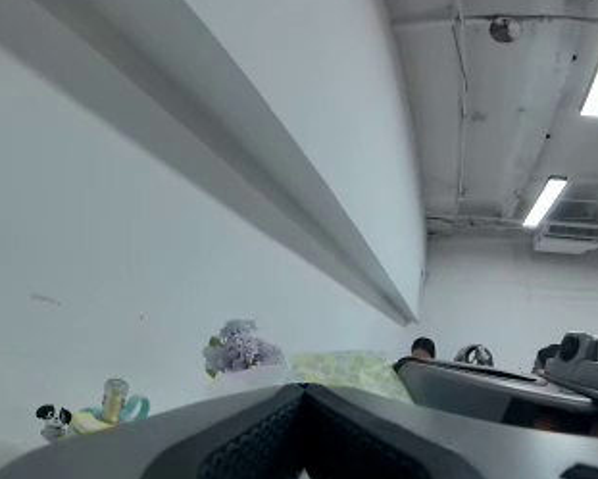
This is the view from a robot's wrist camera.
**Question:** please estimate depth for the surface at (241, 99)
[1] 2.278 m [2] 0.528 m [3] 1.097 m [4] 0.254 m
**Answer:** 2

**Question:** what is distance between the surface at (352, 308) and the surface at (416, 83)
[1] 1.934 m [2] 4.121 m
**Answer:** 1

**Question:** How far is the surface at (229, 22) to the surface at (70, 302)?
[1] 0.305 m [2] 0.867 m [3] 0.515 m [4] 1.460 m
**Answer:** 3

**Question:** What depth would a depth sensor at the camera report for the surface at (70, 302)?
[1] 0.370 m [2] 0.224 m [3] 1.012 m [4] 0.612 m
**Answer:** 1

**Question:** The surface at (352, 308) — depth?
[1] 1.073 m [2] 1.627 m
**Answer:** 2

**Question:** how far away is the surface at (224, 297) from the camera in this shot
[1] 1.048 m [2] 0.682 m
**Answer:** 2

